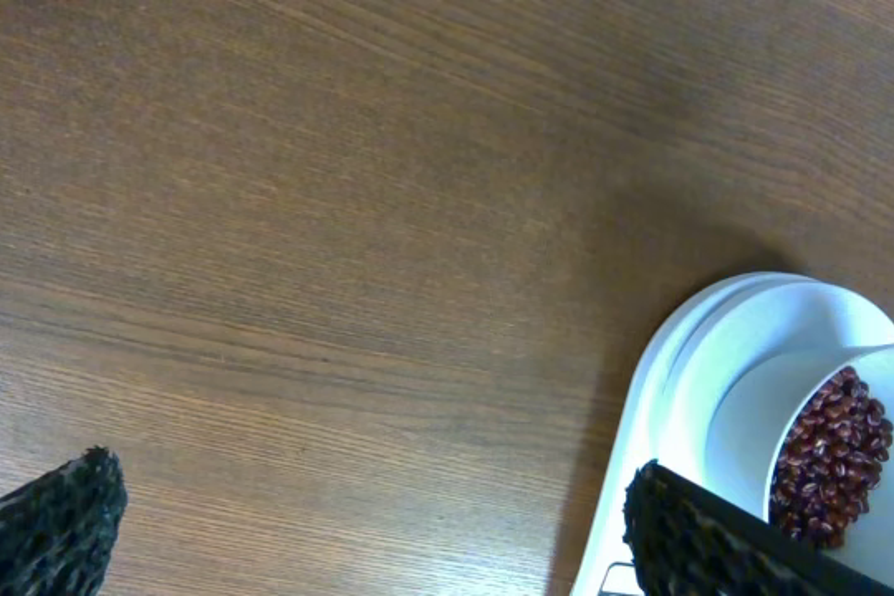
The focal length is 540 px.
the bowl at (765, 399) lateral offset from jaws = Right 16.6cm
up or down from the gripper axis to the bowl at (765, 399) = Down
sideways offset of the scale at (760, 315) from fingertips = Right 17.8cm
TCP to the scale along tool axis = 15.4cm
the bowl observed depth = 23.2cm
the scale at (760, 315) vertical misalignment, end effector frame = Down 4.6cm
